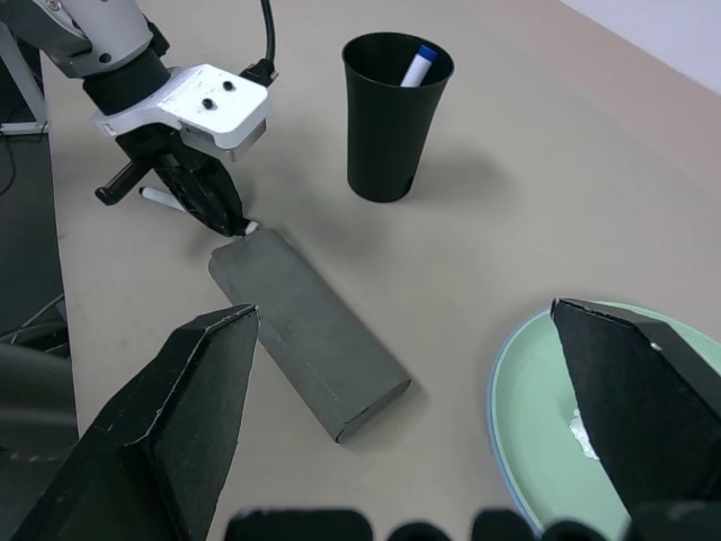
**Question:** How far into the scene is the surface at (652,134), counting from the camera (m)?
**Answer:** 0.481 m

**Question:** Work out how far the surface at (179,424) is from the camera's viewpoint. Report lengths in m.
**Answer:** 0.065 m

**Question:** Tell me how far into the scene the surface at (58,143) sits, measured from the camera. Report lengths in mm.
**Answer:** 395 mm

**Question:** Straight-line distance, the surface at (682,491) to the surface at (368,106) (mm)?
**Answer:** 293 mm

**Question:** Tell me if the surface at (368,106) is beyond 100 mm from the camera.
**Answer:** yes

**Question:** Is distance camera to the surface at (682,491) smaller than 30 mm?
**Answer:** no

